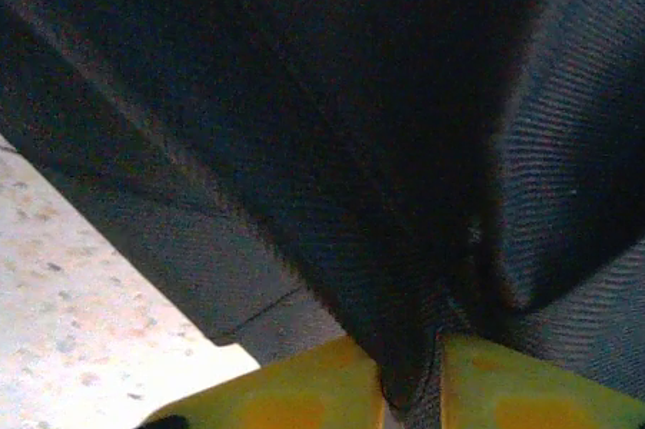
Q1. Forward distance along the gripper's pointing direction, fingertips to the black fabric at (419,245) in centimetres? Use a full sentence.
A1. Measured along the approach axis, the fingertips are short of the black fabric at (419,245) by 0.7 cm.

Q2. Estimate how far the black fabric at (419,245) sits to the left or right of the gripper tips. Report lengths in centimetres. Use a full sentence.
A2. Measured left/right from the fingertips, the black fabric at (419,245) sits 0.1 cm to the right.

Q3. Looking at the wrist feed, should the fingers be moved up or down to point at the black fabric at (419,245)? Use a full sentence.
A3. In my own camera frame, to point at the black fabric at (419,245) I have to go up.

